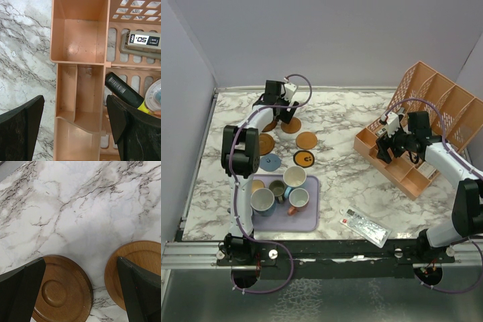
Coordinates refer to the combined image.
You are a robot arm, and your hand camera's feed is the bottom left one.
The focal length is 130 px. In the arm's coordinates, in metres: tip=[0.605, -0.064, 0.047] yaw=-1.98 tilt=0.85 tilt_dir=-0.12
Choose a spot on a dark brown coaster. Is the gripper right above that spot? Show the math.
Dark brown coaster: at (62, 292)
Going straight down, the gripper lands at: (86, 256)
Error right in the picture ≈ -0.035 m
Error up in the picture ≈ -0.052 m
Picture right, in the arm's axes = (cos(yaw), sin(yaw)) = (cos(-1.98), sin(-1.98)) = (-0.398, -0.917)
Picture up, in the arm's axes = (-sin(yaw), cos(yaw)) = (0.917, -0.398)
Move = error right × picture right + error up × picture up = -0.035 × (-0.398, -0.917) + (-0.052) × (0.917, -0.398) = (-0.034, 0.053) m
Target = tip + move = (0.605, -0.064) + (-0.034, 0.053) = (0.571, -0.011) m
Length of the move = √((-0.034)² + 0.053²) = 0.063 m
Lined up (within 0.02 m)? 0.063 ≥ 0.02, so no
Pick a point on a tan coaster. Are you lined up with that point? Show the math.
Tan coaster: at (148, 262)
Going straight down, the gripper lands at: (86, 256)
Error right in the picture ≈ 0.073 m
Error up in the picture ≈ -0.002 m
Picture right, in the arm's axes = (cos(yaw), sin(yaw)) = (cos(-1.98), sin(-1.98)) = (-0.398, -0.917)
Picture up, in the arm's axes = (-sin(yaw), cos(yaw)) = (0.917, -0.398)
Move = error right × picture right + error up × picture up = 0.073 × (-0.398, -0.917) + (-0.002) × (0.917, -0.398) = (-0.031, -0.066) m
Target = tip + move = (0.605, -0.064) + (-0.031, -0.066) = (0.574, -0.130) m
Length of the move = √((-0.031)² + (-0.066)²) = 0.073 m
Lined up (within 0.02 m)? 0.073 ≥ 0.02, so no
